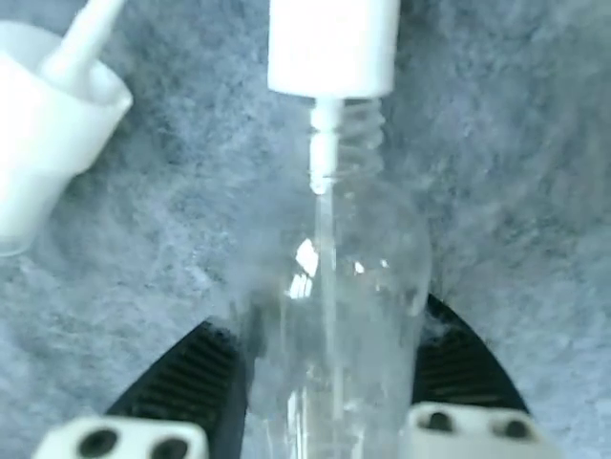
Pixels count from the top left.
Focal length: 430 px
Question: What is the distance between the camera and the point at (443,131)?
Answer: The depth of the point at (443,131) is 9.6 centimeters.

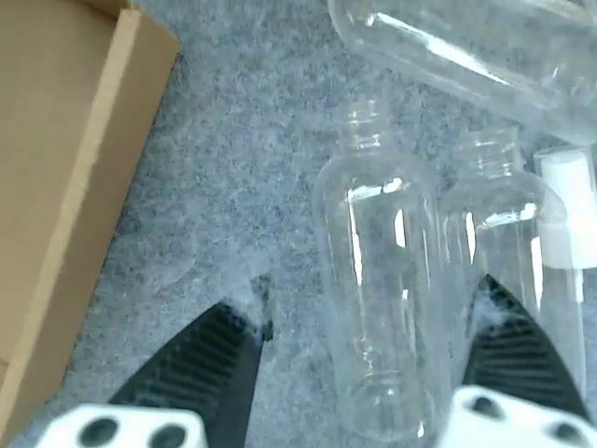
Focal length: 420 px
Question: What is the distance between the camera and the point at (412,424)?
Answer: The depth of the point at (412,424) is 17.8 centimeters.

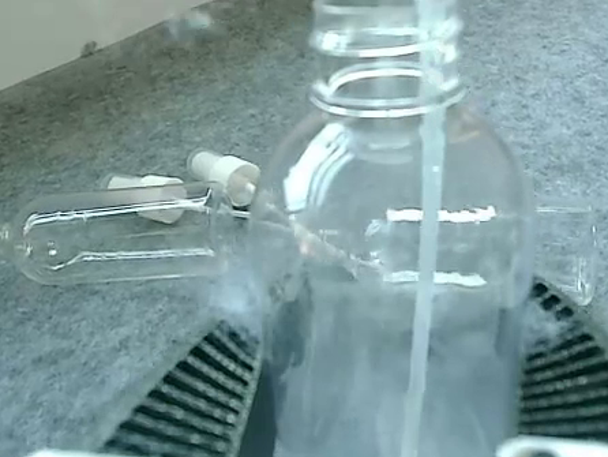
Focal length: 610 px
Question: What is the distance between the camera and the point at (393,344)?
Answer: The depth of the point at (393,344) is 9.1 centimeters.

